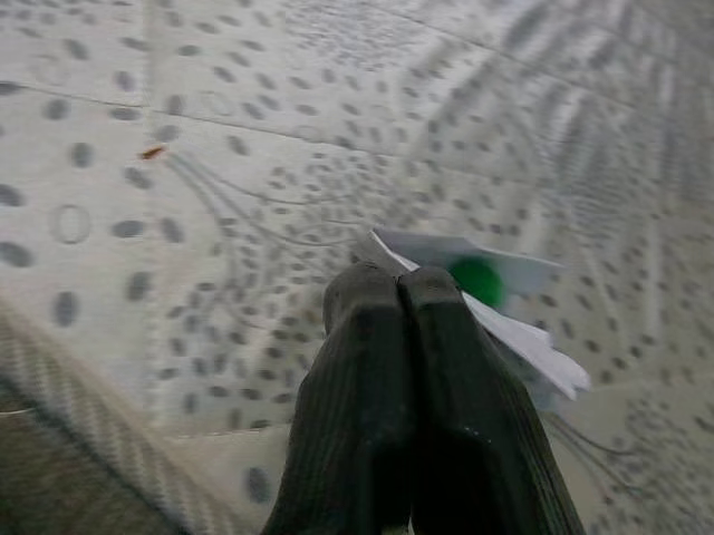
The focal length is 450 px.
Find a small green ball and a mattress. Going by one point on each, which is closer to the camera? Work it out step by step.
Small green ball: at (474, 273), depth ≈ 16.2 cm
Mattress: at (541, 128), depth ≈ 25.8 cm
Compare the depths: 16.2 < 25.8
Closer to the camera: small green ball
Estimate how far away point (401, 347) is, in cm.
6.8
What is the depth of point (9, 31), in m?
0.134
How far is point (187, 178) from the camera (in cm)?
14.0
